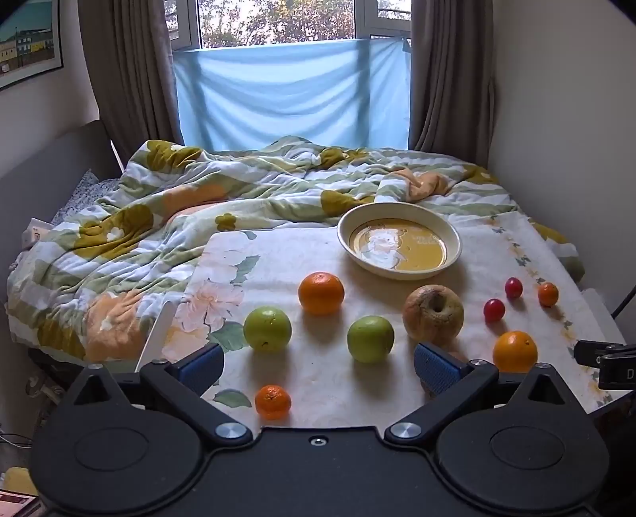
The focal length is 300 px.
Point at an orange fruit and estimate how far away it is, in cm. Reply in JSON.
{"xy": [321, 291], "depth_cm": 34.7}
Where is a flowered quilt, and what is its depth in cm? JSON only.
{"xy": [89, 291], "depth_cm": 66.7}
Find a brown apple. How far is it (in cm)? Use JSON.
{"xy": [433, 311], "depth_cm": 29.8}
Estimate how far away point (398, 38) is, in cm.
113.9
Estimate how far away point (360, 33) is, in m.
1.136
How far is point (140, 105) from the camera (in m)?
1.120
